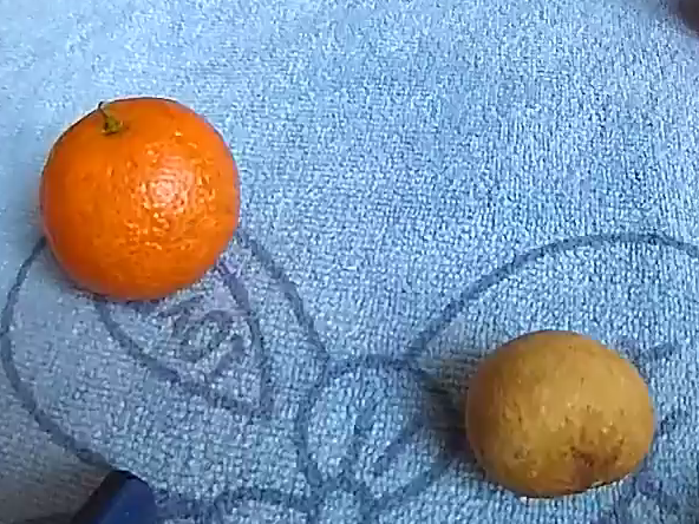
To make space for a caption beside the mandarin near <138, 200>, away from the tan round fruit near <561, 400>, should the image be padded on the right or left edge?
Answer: Left
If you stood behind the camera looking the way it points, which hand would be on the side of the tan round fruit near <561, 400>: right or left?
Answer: Right
